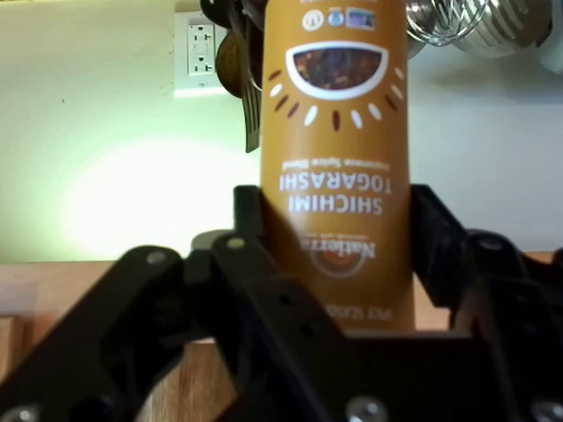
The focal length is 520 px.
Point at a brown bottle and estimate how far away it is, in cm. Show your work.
Pixel: (337, 138)
Endpoints: (260, 154), (408, 150)
Size in the image = √((408 - 260)² + (154 - 150)²) = 148 px
Actual size ≈ 4.4 cm
Depth = focal length · actual size / size in the image = 520 · 4.4 / 148 = 15.5 cm
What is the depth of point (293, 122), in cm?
15.2
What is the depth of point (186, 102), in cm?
63.2
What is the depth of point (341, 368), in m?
0.076
